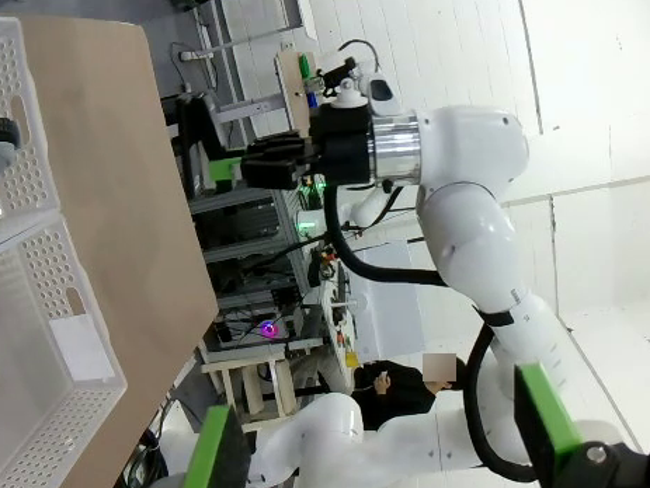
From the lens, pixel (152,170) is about 33.6 inches away.
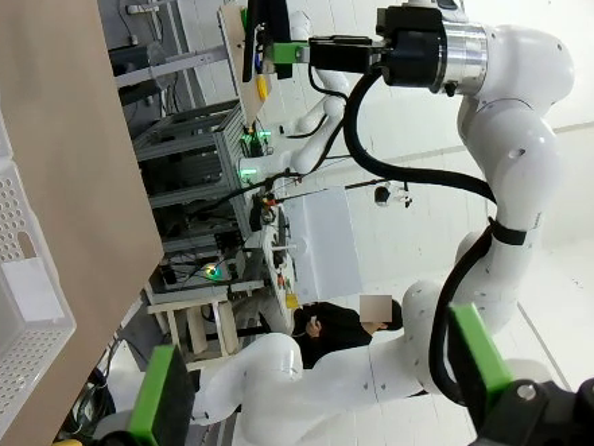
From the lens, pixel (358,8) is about 134.9 inches away.
